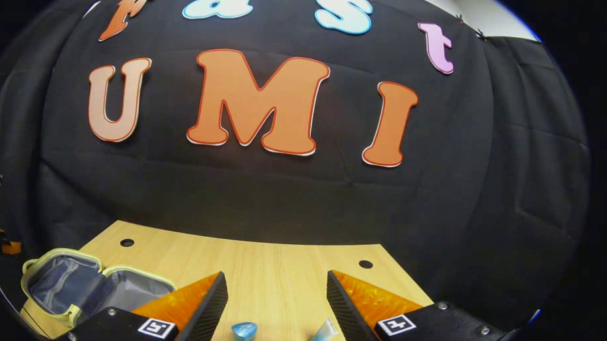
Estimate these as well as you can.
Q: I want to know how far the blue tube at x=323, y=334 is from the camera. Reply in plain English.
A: From the lens, the blue tube at x=323, y=334 is about 291 millimeters away.
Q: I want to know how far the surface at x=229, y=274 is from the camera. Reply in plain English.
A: From the lens, the surface at x=229, y=274 is about 527 millimeters away.
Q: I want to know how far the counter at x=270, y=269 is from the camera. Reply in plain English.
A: From the lens, the counter at x=270, y=269 is about 589 millimeters away.
